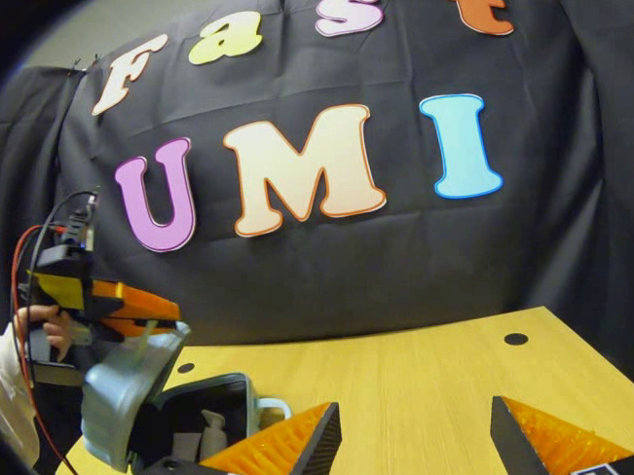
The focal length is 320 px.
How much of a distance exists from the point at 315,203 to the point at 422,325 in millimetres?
422

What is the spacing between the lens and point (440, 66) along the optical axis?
2.166 ft

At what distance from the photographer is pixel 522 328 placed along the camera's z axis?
558 millimetres

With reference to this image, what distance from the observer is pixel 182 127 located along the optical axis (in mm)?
752

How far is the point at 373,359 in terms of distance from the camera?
1.996 feet

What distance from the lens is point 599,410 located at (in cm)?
24.1

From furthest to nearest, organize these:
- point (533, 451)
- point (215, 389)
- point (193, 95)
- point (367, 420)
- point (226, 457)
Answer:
point (193, 95)
point (215, 389)
point (367, 420)
point (226, 457)
point (533, 451)

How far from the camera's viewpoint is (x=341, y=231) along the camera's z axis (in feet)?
2.290

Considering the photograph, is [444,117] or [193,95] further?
[193,95]

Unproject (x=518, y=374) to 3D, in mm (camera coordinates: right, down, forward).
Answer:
(346, 278, 413)

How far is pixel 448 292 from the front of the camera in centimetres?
67.2

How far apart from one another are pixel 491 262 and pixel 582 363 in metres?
0.349

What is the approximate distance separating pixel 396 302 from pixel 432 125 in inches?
19.45

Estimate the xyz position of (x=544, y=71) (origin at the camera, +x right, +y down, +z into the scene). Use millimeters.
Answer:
(573, -576, 583)

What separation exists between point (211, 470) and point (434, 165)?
0.713 meters

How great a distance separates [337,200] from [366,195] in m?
0.067

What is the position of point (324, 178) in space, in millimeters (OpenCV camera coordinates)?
(13, -152, 703)

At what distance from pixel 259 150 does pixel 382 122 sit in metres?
0.300

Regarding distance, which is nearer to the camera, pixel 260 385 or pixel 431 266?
pixel 260 385

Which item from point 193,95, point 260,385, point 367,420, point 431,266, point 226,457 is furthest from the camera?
point 193,95

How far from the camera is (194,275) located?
0.775 metres

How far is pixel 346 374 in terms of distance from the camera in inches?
22.78

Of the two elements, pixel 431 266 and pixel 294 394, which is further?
pixel 431 266
